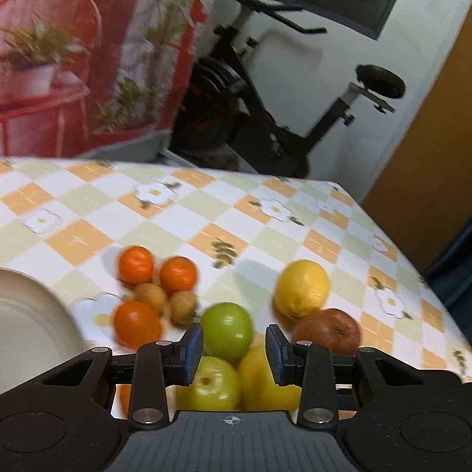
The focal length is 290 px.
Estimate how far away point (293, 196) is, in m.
0.495
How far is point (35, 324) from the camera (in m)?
0.190
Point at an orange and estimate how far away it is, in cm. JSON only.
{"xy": [177, 273], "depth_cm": 25.3}
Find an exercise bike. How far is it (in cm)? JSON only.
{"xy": [211, 119], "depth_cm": 123.4}
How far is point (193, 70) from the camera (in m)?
1.116
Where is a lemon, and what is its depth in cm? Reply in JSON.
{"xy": [302, 289], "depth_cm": 26.4}
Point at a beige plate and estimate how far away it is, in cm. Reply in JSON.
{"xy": [26, 331], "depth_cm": 18.4}
